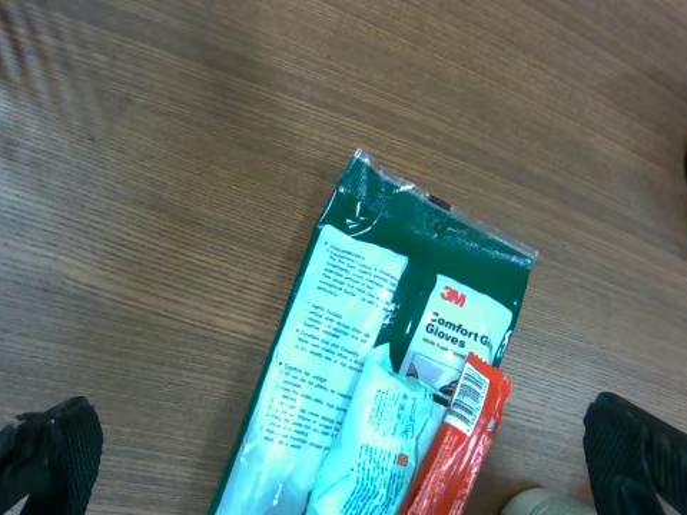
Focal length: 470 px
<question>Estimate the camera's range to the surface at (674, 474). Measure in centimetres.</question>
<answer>Roughly 6.9 centimetres.</answer>
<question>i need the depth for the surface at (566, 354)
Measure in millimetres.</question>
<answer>309 millimetres from the camera.</answer>
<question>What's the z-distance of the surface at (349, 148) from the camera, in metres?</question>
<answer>It's 0.277 metres away.</answer>
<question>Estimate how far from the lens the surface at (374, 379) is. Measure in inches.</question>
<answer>Close to 8.8 inches.</answer>
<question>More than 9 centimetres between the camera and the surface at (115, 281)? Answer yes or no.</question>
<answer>Yes.</answer>
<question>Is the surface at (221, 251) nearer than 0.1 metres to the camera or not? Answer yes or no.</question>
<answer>No.</answer>
